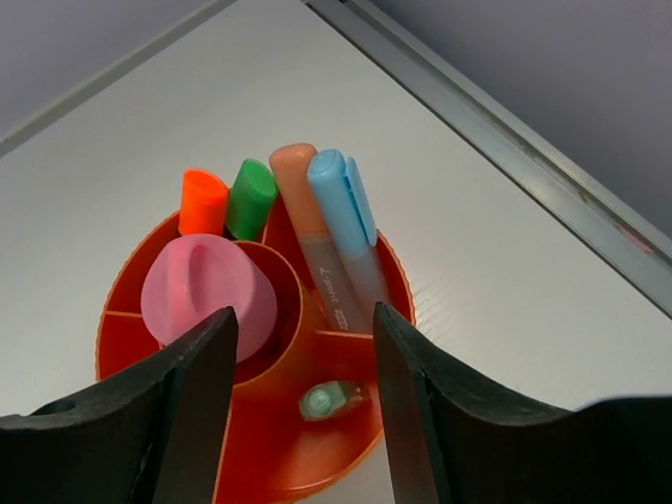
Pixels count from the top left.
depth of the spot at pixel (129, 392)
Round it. 3 in
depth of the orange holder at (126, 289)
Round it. 9 in
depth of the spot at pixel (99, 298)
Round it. 13 in
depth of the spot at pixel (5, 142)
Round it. 16 in
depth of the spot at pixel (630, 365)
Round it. 11 in
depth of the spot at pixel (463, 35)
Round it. 15 in
